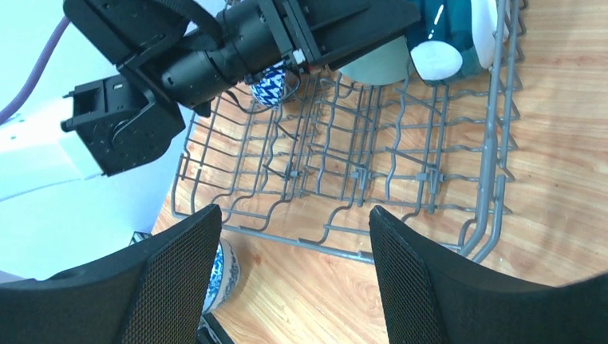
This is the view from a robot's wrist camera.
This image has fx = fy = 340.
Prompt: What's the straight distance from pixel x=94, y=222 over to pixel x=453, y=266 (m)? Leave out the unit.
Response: 0.816

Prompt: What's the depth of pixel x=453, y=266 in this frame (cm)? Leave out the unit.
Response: 8.1

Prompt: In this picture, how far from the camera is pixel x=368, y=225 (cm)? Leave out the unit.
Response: 38.5

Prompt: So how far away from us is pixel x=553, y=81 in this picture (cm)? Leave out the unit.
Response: 29.7

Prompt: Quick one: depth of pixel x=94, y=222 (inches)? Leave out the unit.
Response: 28.9

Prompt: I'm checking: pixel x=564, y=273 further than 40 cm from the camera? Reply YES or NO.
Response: NO.

